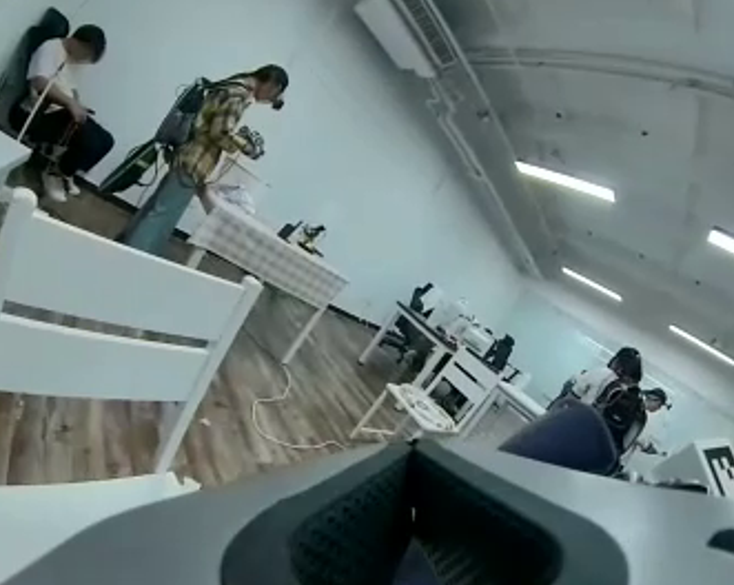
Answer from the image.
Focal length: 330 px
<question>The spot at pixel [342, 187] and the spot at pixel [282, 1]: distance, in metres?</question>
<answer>1.93 metres</answer>
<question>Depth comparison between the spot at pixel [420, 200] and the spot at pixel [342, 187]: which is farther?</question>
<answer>the spot at pixel [420, 200]</answer>
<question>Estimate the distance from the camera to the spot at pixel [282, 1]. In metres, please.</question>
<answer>2.38 metres</answer>
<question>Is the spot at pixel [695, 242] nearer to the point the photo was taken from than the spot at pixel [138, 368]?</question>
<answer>no</answer>
